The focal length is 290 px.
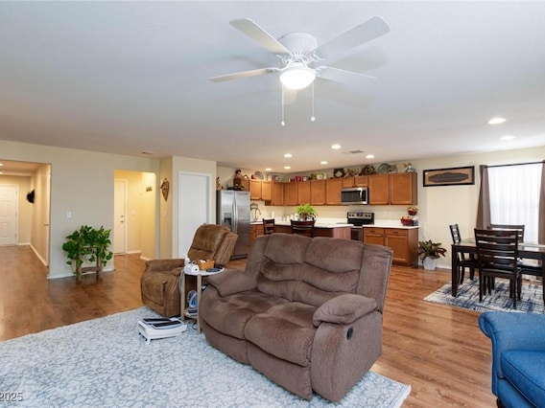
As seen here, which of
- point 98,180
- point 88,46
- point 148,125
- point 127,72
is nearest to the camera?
point 88,46

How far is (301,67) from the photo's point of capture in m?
1.81

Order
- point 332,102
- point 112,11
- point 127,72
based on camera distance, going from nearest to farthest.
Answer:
1. point 112,11
2. point 127,72
3. point 332,102

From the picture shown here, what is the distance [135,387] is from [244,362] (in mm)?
783

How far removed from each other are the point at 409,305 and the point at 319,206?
4.76 meters

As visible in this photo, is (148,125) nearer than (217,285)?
No

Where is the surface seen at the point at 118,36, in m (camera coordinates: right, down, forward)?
(-0.99, -1.08, 1.90)

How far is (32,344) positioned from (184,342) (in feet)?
4.56

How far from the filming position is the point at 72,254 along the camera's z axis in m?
5.19

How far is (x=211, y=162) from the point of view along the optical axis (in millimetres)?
6859

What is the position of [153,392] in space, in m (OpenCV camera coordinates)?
(-0.83, 1.31, 2.06)

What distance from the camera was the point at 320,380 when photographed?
182 centimetres

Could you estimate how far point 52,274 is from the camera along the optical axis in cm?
535

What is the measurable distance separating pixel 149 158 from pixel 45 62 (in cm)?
441

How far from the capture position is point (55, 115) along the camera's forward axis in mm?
3504

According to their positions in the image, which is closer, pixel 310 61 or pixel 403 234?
pixel 310 61

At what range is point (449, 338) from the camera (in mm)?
2874

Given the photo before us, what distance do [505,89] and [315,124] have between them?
2005 millimetres

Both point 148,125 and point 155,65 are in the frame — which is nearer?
point 155,65

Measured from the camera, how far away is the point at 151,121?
12.3ft

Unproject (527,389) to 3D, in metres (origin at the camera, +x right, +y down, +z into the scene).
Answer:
(1.19, 0.86, 1.36)

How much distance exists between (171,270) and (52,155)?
11.6 feet

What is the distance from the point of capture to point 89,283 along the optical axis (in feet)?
16.5
